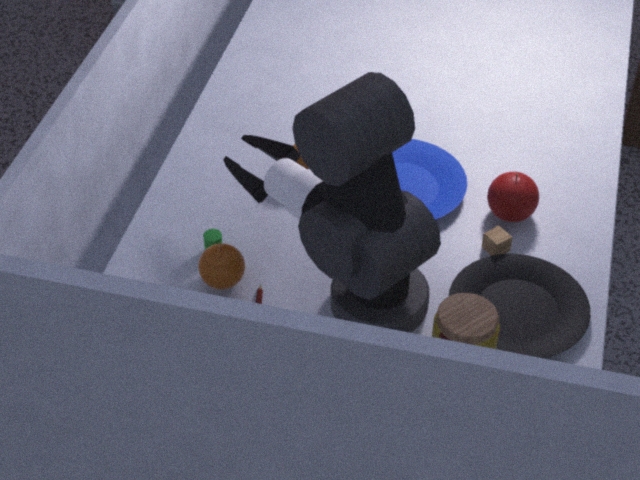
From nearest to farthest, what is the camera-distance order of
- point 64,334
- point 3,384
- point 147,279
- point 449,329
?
point 64,334 < point 3,384 < point 449,329 < point 147,279

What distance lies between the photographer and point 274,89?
6.400 ft

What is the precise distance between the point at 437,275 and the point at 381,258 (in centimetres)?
22.0

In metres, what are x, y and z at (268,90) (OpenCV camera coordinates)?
(-0.093, -0.269, 1.949)

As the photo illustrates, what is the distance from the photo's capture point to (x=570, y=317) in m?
1.550

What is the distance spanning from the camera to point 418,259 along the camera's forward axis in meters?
1.472

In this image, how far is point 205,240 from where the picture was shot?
63.96 inches

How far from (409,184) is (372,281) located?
1.167ft

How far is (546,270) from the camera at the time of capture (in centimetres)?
161.4

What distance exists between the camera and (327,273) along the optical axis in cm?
149.5

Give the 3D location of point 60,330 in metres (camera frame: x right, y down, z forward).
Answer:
(-0.240, 0.084, 1.001)

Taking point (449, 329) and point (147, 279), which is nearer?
point (449, 329)

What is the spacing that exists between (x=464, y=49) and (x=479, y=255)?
0.546 m

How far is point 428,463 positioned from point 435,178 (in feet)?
2.743

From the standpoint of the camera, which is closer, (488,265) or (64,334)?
(64,334)

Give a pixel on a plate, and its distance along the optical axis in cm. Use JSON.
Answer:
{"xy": [529, 302], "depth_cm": 157.9}

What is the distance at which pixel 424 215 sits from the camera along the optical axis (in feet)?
4.823

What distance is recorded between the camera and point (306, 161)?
4.668 ft
